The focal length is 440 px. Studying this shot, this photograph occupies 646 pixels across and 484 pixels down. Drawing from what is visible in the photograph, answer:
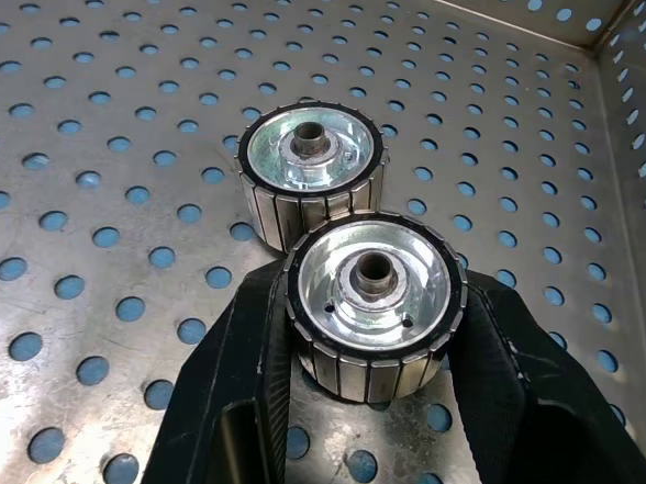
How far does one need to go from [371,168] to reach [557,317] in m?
0.079

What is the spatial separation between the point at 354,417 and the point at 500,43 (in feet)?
0.653

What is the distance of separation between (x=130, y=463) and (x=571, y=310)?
0.432 ft

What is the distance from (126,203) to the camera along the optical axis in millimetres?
129

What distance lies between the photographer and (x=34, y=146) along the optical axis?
0.134 meters

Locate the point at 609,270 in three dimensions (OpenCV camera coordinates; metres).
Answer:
(0.099, 0.010, 0.149)

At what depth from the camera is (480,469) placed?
7.6cm

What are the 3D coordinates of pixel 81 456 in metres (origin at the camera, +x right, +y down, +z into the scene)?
(-0.053, 0.047, 0.094)

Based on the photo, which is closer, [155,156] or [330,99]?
[155,156]

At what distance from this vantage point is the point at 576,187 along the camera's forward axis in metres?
0.170

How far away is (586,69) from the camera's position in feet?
0.722

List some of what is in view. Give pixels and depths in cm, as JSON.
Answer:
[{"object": "metal roller", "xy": [374, 303], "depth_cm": 8.8}]

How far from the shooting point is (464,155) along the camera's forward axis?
0.169 meters

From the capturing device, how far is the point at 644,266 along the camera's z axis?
146mm

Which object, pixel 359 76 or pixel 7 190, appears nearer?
pixel 7 190

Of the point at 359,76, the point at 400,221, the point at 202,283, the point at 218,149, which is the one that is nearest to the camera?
the point at 400,221

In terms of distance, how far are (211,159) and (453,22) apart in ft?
0.501

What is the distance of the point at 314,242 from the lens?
0.322 feet
